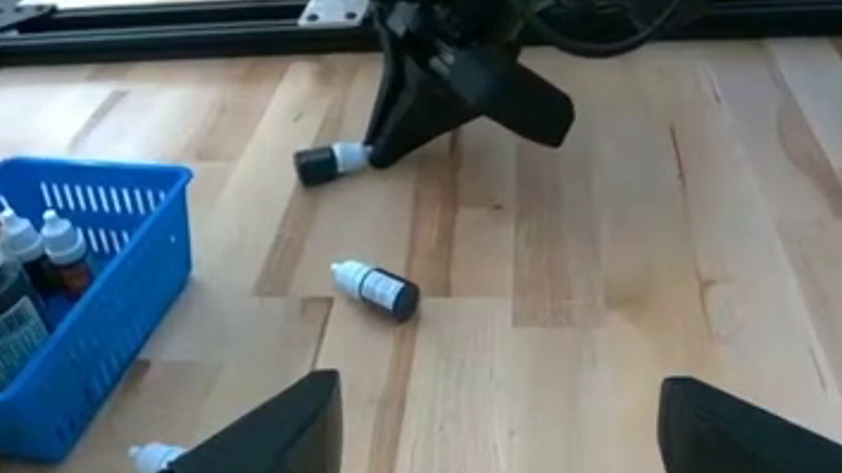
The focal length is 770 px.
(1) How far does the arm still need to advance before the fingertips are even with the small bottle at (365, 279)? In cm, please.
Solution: 24.6
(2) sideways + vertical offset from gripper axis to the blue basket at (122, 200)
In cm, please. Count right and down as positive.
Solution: [-16.9, 4.4]
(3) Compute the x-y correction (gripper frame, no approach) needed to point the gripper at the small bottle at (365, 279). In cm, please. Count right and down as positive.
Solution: [-4.3, 7.3]
